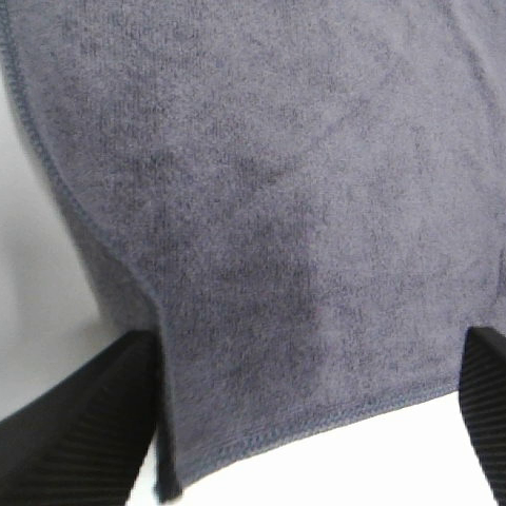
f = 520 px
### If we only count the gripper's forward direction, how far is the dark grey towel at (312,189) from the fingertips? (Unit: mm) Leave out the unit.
92

